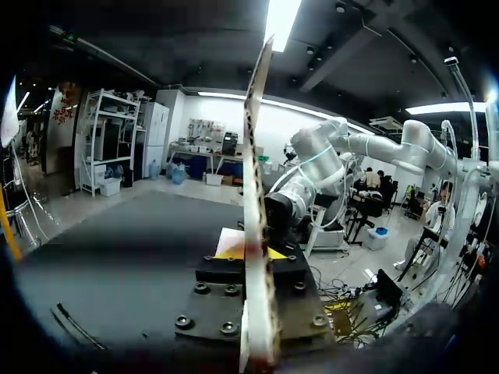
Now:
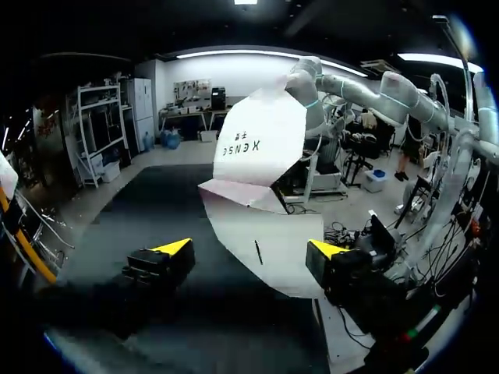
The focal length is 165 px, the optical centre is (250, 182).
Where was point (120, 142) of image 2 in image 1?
[127, 161]
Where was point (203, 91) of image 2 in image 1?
[217, 133]
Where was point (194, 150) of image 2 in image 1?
[197, 190]
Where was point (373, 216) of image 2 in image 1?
[379, 271]
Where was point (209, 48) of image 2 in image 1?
[229, 91]
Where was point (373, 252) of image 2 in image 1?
[378, 306]
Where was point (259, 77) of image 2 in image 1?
[272, 129]
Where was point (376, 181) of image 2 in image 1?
[378, 239]
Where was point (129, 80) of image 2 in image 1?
[149, 102]
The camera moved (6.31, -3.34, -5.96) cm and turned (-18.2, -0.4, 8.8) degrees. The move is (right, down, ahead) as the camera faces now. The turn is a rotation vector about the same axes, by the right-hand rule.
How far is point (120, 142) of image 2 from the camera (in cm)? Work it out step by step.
Same point in image 1: (127, 161)
Lens distortion: too large to triangulate
Estimated depth ≈ 263.2 cm
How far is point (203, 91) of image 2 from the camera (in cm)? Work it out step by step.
Same point in image 1: (217, 133)
Lens distortion: too large to triangulate
Estimated depth ≈ 424.9 cm
